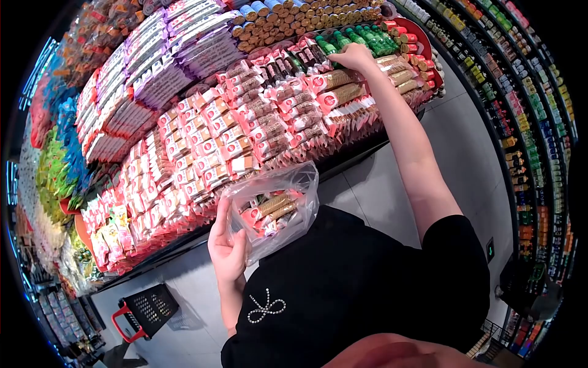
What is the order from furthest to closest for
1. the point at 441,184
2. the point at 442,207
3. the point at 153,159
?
the point at 153,159 > the point at 441,184 > the point at 442,207

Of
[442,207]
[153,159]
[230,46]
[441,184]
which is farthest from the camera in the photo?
[153,159]

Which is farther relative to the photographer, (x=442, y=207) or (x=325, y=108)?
(x=325, y=108)

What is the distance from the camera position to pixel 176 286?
4.601 feet

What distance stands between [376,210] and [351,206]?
0.210 metres

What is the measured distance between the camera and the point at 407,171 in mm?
302

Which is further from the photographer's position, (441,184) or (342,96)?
(342,96)

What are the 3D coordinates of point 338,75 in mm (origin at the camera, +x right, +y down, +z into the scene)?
(94, -246, 349)

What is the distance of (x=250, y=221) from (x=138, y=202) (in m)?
0.306

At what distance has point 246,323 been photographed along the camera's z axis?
206mm

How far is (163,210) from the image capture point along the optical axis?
1.198 ft

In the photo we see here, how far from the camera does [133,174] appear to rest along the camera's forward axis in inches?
13.77

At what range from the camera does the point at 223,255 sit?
0.827 ft

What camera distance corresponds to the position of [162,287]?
4.441 ft

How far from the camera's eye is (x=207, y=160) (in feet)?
1.134

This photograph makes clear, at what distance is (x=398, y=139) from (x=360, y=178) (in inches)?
44.90

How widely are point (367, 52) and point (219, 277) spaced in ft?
1.642

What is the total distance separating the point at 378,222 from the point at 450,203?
1251mm

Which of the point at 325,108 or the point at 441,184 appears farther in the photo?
the point at 325,108

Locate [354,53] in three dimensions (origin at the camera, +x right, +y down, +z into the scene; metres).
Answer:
(0.116, -0.269, 0.288)

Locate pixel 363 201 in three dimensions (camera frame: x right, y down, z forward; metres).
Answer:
(0.526, 0.098, 1.385)

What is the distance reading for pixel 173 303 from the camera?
138.2 centimetres

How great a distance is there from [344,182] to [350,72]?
42.96 inches
